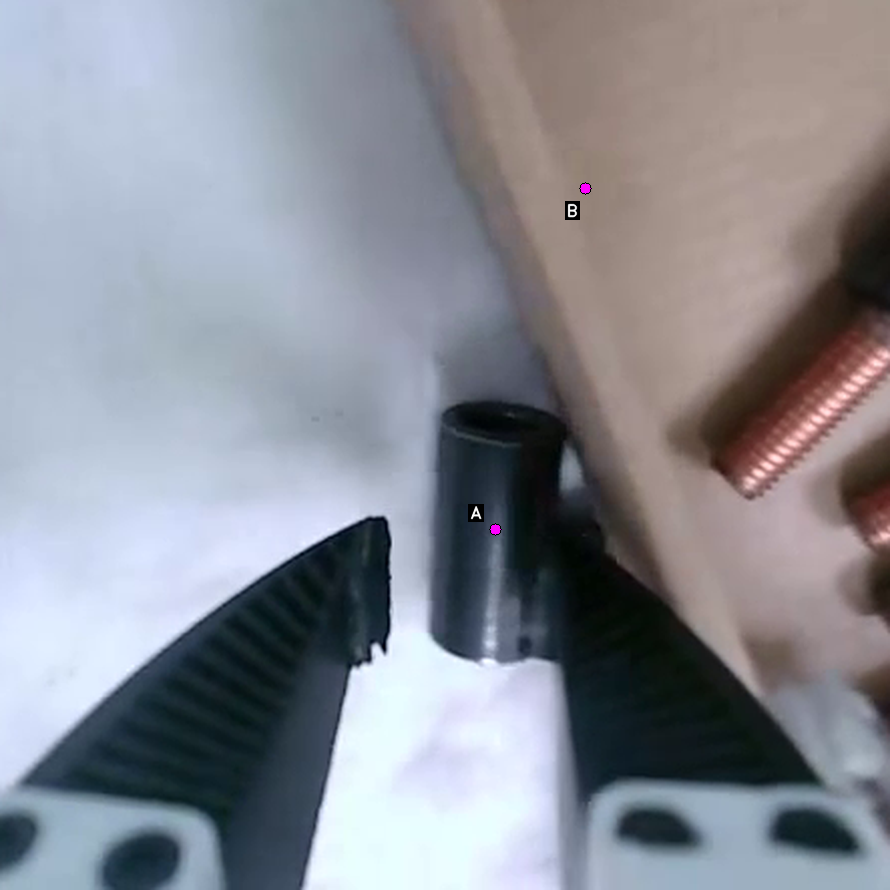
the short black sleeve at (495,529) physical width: 1.6 cm
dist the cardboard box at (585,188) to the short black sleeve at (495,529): 4.4 cm
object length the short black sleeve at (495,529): 3.3 cm
